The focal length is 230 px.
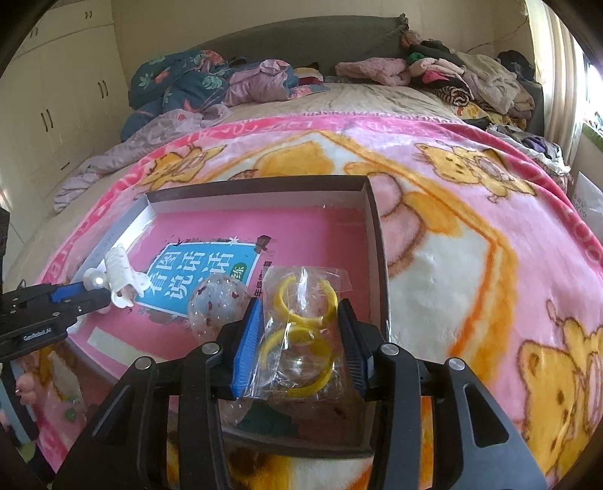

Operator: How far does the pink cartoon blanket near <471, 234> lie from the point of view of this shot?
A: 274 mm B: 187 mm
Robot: B
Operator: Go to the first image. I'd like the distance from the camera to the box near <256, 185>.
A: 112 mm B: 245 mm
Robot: B
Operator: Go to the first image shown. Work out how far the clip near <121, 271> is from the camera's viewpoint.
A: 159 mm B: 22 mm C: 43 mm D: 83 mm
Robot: A
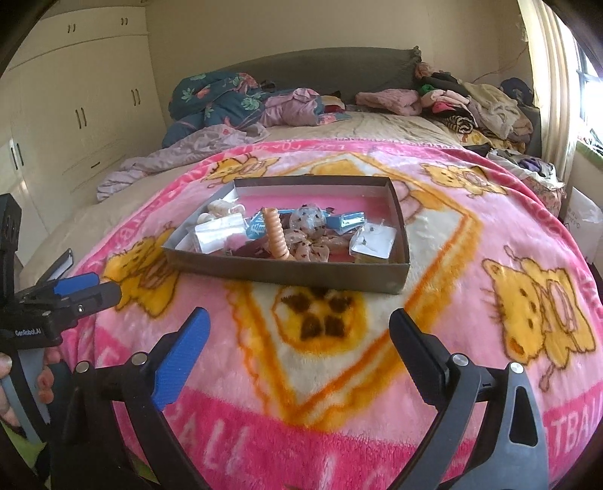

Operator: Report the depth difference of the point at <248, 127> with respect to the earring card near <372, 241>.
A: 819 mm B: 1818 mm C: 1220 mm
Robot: A
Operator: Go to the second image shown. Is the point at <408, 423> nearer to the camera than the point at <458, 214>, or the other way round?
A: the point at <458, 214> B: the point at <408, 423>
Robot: B
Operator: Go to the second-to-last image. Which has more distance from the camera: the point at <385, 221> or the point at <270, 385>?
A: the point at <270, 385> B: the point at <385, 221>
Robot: B
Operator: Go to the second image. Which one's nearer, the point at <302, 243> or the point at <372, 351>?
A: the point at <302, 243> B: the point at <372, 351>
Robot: B
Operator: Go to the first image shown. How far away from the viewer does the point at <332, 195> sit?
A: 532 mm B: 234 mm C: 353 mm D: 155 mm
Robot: B
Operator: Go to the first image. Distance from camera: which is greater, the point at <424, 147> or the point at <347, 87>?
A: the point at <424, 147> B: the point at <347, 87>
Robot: B
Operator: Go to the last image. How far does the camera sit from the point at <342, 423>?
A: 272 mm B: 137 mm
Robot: B
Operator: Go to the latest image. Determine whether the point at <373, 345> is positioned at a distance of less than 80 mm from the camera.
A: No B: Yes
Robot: A
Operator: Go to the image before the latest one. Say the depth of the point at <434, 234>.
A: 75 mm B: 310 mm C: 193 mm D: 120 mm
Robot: C
